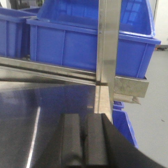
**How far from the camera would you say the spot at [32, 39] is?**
62.7 cm from the camera.

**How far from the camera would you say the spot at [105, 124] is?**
10.4 cm from the camera.

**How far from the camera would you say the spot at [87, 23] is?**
87.2 cm from the camera.

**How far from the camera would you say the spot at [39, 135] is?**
34.5 cm from the camera.

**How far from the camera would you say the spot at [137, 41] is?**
59.8 cm from the camera.

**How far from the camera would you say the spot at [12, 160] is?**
29.0 cm from the camera.

